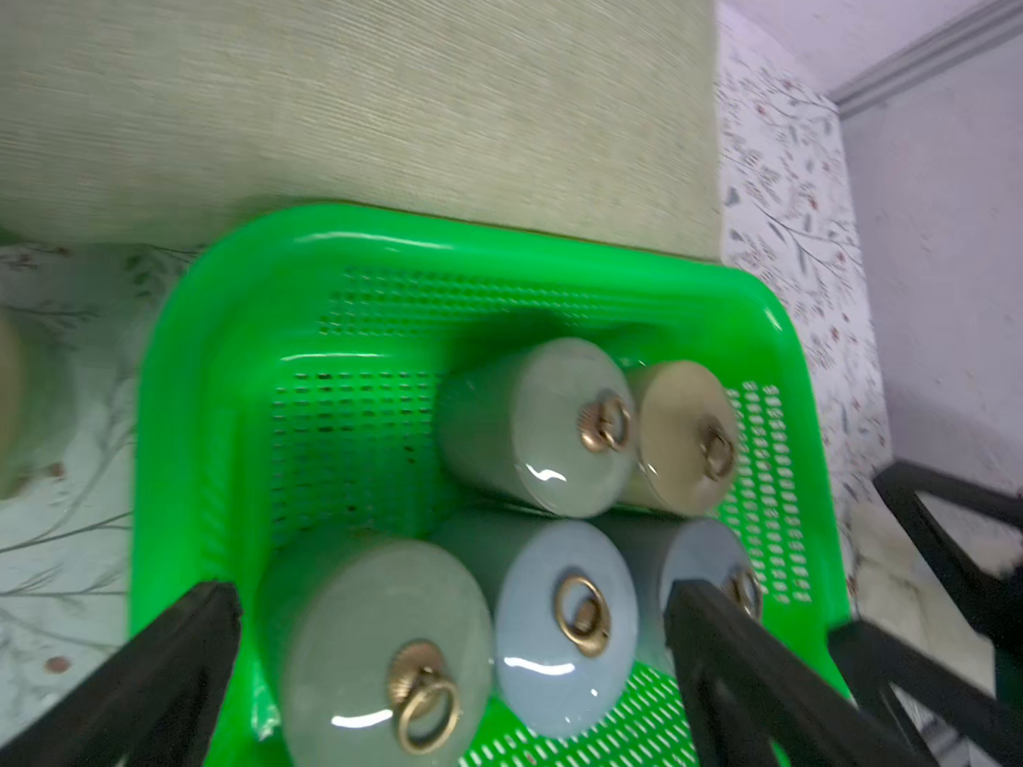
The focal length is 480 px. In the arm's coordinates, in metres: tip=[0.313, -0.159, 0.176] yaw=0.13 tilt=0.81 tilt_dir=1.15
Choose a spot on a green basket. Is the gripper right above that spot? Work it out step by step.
Green basket: pixel (319, 325)
Going straight down, the gripper lands at: (303, 504)
Offset right in the image: about -0.002 m
Offset up in the image: about 0.081 m
Image right, in the arm's axes = (cos(yaw), sin(yaw)) = (cos(0.13), sin(0.13)) = (0.992, 0.130)
Image up, in the arm's axes = (-sin(yaw), cos(yaw)) = (-0.130, 0.992)
Move = offset right * image right + offset up * image up = -0.002 * (0.992, 0.130) + 0.081 * (-0.130, 0.992) = (-0.013, 0.080) m
New position = tip + move = (0.313, -0.159) + (-0.013, 0.080) = (0.300, -0.079) m
Distance to move = sqrt((-0.013)^2 + 0.080^2) = 0.081 m
Lined up (within 0.02 m)? 0.081 >= 0.02, so no
